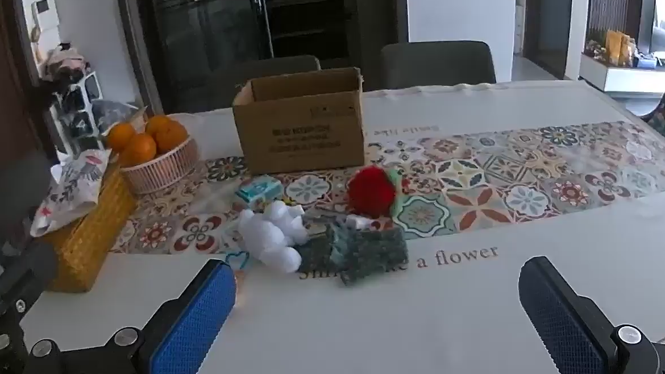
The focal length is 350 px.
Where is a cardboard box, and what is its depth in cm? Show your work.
Pixel: (300, 121)
Edges: (236, 127), (361, 116)
Apparent size = √((361 − 236)² + (127 − 116)²) = 125 px
True size ≈ 22.4 cm
Distance = focal length × true size ÷ apparent size = 350 × 22.4 ÷ 125 = 62.7 cm
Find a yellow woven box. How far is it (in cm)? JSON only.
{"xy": [82, 245], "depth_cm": 39.9}
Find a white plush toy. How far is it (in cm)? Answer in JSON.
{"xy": [271, 232], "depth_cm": 44.3}
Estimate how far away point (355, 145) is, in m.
0.626
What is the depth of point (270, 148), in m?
0.617
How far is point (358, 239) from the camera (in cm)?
47.9
